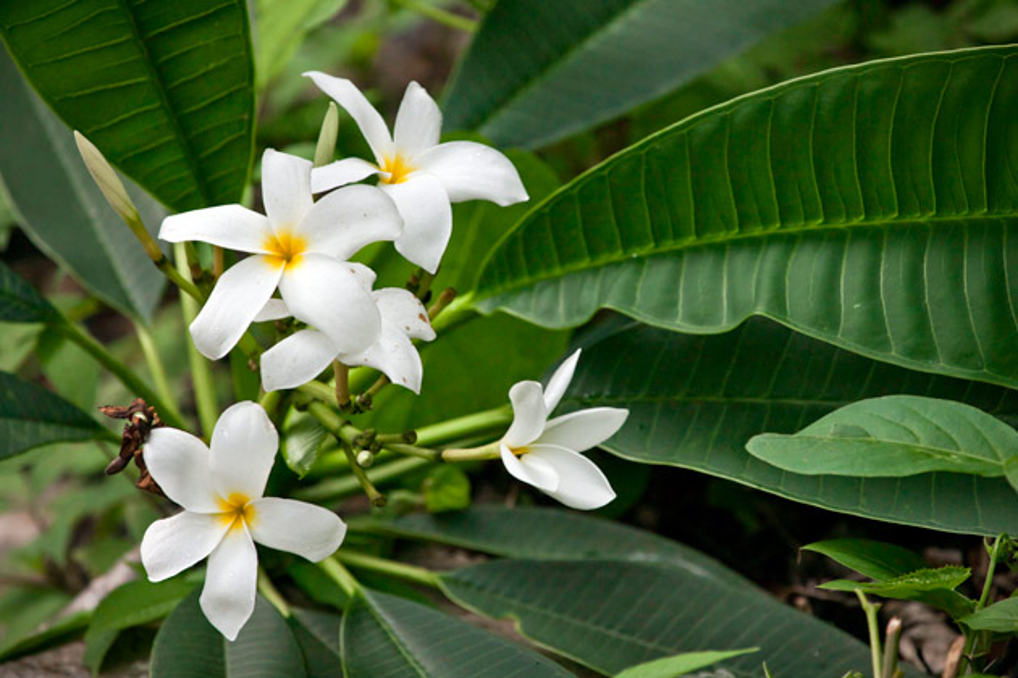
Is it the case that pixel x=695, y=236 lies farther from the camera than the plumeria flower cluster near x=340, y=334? Yes
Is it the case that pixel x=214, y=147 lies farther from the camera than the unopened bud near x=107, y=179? Yes
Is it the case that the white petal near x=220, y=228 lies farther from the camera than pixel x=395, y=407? No
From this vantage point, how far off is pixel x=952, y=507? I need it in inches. ~15.4 in
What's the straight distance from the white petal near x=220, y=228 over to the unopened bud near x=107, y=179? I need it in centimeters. ~4.8 cm
